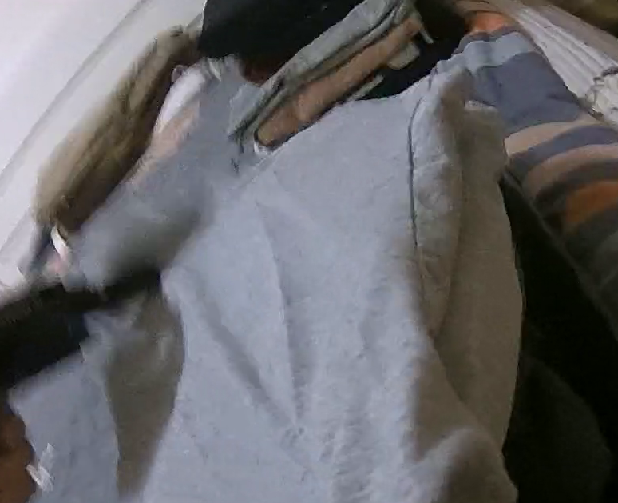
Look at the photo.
What's the distance from my viewpoint to point (x=101, y=87)? -> It's roughly 1700mm from the lens.
Find the distance between point (x=592, y=284) and the camera. -> It's 243mm away.
Does point (x=520, y=160) appear closer to the camera than point (x=271, y=49) in this picture? (Y/N) -> Y.
which one closer to camera, point (x=599, y=234) or point (x=372, y=56)? -> Point (x=599, y=234) is nearer the lens.
Estimate how far point (x=599, y=234) lies from point (x=520, y=160) in the physical scene. -> Approximately 95mm.
